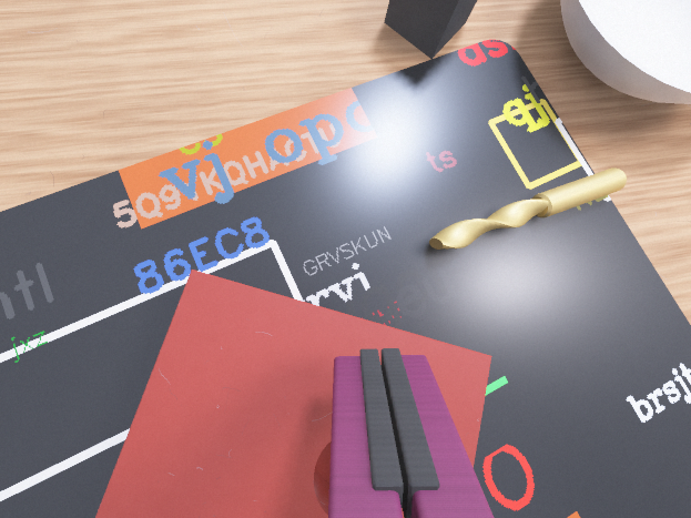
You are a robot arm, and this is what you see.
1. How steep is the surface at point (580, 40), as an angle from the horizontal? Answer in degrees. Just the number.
53
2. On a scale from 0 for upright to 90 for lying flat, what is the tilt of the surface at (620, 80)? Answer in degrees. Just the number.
38
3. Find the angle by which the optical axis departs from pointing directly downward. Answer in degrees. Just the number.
14
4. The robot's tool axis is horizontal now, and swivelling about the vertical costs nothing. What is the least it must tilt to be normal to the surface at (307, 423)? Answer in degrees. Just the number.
90
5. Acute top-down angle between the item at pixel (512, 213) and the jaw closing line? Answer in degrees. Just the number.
19
